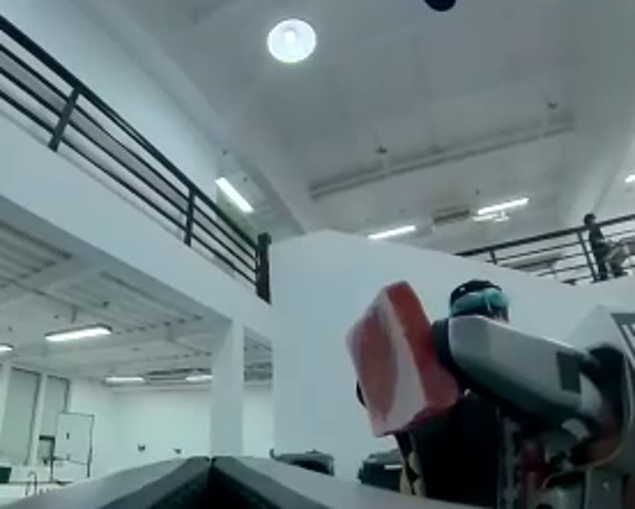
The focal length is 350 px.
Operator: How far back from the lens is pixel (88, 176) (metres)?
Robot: About 1.94 m.
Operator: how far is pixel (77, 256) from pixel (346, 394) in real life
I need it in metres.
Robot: Roughly 3.09 m.
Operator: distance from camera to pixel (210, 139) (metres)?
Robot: 4.54 m.
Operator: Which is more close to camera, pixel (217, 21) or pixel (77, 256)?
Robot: Pixel (77, 256).
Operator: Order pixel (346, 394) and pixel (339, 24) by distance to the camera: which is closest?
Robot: Should be pixel (346, 394).
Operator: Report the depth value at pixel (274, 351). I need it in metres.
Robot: It's roughly 4.11 m from the lens.
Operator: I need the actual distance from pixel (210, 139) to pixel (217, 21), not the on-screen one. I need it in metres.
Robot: Approximately 1.57 m.
